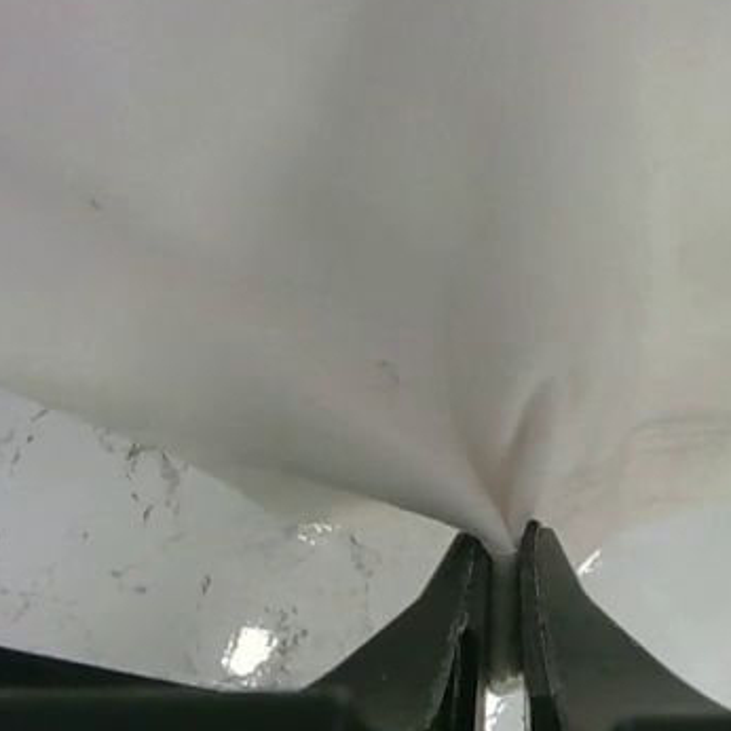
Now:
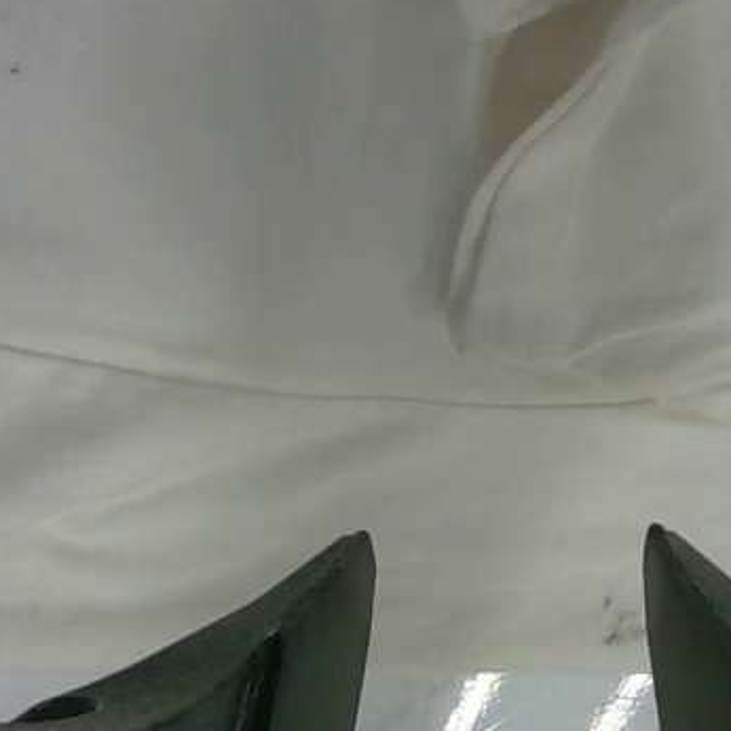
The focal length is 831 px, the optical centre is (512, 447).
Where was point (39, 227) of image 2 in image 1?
out of view
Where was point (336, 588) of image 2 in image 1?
on the gripper
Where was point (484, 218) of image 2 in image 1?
out of view
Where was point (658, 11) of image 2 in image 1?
out of view
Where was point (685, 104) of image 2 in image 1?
out of view
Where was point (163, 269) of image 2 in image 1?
out of view
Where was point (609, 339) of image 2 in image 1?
out of view
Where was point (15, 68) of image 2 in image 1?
out of view
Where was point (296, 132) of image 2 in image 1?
out of view
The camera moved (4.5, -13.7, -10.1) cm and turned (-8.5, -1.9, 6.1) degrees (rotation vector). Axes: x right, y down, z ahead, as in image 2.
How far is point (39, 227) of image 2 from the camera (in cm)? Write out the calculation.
Same point in image 1: out of view, so can't triangulate
Estimated depth ≈ 15.5 cm
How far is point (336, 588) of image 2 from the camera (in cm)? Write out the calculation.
Same point in image 1: it moves with the camera, so can't triangulate
Estimated depth ≈ 11.7 cm
